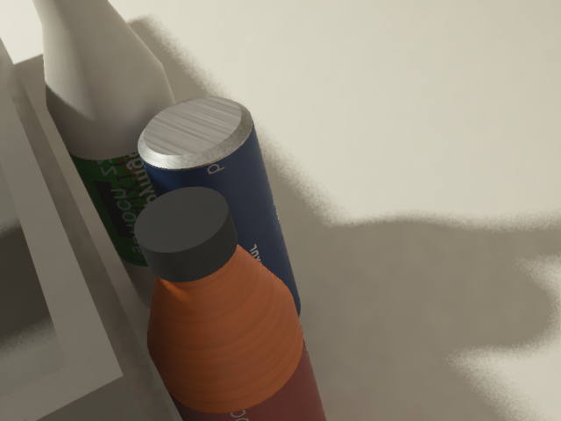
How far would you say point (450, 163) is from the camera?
1.536ft

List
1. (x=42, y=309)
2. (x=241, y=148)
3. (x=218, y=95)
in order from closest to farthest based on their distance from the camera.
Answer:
(x=241, y=148), (x=42, y=309), (x=218, y=95)

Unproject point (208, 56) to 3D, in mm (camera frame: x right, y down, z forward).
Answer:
(-66, -141, 647)

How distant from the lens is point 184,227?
0.702 feet

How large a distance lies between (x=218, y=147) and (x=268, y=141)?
0.759 ft

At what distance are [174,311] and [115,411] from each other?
0.054m

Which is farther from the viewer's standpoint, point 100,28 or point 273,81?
point 273,81

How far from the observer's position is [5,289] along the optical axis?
0.455m

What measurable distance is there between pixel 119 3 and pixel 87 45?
1.638 feet

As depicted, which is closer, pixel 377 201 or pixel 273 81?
pixel 377 201

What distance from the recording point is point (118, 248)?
391 mm

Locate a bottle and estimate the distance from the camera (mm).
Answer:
(221, 317), 223 mm

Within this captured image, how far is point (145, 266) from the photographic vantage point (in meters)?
0.390

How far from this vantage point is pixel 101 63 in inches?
12.51

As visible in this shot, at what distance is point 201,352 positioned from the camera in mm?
226

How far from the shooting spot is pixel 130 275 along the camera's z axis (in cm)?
40.9

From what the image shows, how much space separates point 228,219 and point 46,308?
0.261 metres

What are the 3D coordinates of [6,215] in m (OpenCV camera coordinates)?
(-0.201, 0.004, 0.516)
